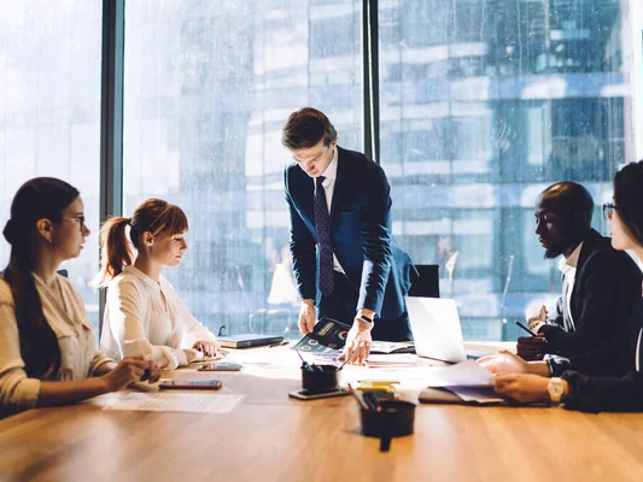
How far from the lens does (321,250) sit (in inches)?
110

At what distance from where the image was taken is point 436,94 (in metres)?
3.78

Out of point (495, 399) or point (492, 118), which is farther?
point (492, 118)

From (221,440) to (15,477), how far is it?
383 mm

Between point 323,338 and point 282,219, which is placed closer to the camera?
point 323,338

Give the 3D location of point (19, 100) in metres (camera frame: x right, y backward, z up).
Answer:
(-1.89, -3.89, 0.88)

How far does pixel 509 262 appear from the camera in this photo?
12.4 ft

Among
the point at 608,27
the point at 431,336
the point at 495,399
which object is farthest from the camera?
the point at 608,27

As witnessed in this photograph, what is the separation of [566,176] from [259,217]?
186 cm

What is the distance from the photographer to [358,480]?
1.04 meters

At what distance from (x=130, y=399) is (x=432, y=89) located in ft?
9.13

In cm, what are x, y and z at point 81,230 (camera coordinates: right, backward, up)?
(-69, -179, 3)

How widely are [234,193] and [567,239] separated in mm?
2271

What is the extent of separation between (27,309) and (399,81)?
108 inches

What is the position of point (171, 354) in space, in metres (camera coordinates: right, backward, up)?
(-0.50, -2.07, -0.38)

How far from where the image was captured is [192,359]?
219 centimetres

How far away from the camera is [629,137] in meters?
3.72

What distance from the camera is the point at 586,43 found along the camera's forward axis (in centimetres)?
373

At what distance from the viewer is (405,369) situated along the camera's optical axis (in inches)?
80.7

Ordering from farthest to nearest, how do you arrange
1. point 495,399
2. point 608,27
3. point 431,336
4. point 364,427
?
1. point 608,27
2. point 431,336
3. point 495,399
4. point 364,427

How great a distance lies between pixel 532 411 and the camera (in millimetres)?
1509

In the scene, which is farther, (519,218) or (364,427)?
(519,218)

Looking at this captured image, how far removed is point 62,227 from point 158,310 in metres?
0.66
